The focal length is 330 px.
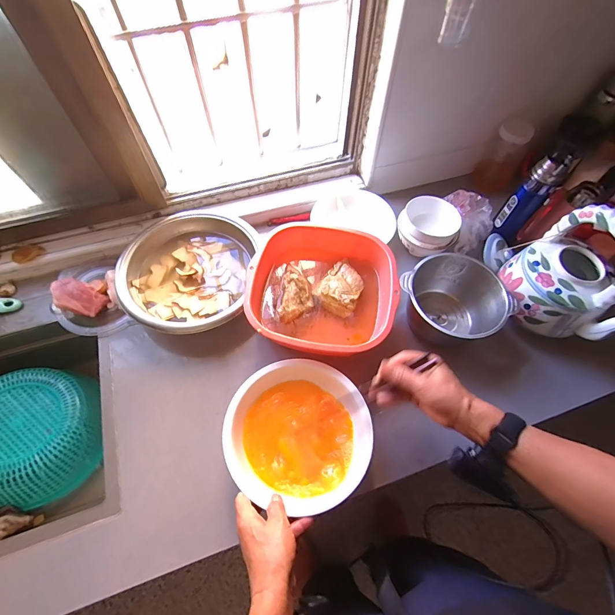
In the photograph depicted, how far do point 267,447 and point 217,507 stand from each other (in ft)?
0.401

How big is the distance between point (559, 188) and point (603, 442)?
1428 mm

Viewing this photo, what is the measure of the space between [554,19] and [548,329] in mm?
625

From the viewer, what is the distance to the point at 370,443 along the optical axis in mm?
498

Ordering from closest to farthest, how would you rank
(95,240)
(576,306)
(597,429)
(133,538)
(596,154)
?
(133,538), (576,306), (95,240), (596,154), (597,429)

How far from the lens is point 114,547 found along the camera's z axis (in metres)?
0.485

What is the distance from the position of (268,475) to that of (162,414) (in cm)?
21.8

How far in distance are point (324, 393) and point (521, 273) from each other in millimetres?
421

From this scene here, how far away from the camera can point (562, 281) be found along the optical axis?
1.860ft

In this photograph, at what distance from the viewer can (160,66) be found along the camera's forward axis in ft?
2.022

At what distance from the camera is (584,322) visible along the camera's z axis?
57.5 cm

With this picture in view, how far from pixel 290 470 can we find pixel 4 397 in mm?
585

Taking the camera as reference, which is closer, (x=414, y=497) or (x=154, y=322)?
(x=154, y=322)

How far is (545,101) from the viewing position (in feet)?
2.411

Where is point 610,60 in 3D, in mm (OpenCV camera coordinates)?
(648, -529, 706)

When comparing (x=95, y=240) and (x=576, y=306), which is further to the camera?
(x=95, y=240)

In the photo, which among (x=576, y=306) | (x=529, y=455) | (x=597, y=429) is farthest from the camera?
(x=597, y=429)

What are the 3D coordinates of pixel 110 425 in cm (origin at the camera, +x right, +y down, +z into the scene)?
(-33.9, 20.2, 56.7)

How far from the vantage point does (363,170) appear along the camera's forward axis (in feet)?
2.558

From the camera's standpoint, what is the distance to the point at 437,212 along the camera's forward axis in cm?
71.9

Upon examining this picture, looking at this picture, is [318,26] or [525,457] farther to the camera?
[318,26]

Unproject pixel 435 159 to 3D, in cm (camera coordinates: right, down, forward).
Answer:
(31.2, -36.2, 80.4)

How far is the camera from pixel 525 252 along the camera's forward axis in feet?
2.043
